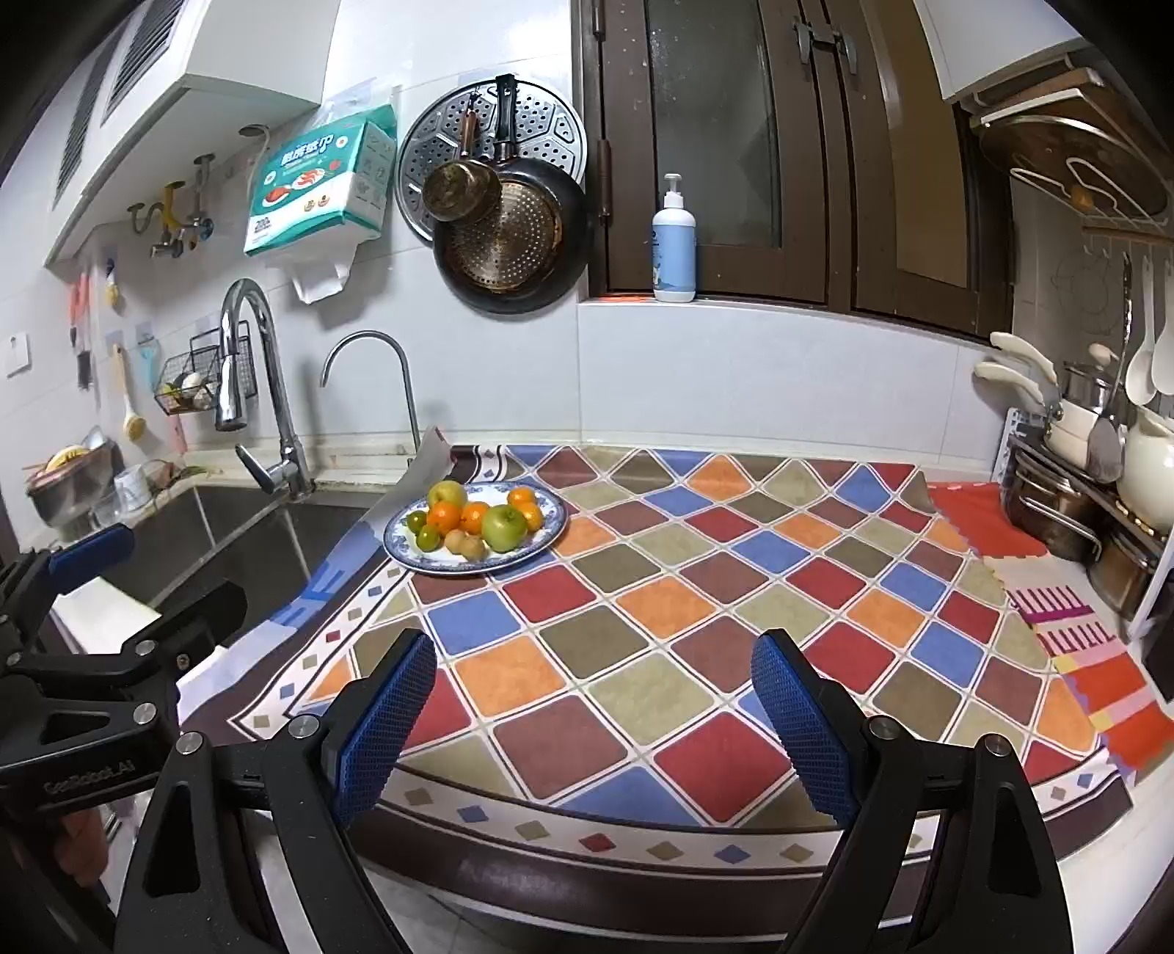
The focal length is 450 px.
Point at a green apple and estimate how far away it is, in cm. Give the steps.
Location: (503, 525)
Edge pixels: (486, 543), (519, 511)
Size in pixels = sqrt((519 - 486)**2 + (543 - 511)**2) = 46 px
Actual size ~ 4.8 cm
Depth = focal length * actual size / size in pixels = 450 * 4.8 / 46 = 47.0 cm
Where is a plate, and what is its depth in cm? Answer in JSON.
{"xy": [434, 561], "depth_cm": 44.9}
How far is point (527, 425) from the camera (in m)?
0.670
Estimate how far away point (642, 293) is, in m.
0.618
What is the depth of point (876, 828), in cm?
4.4
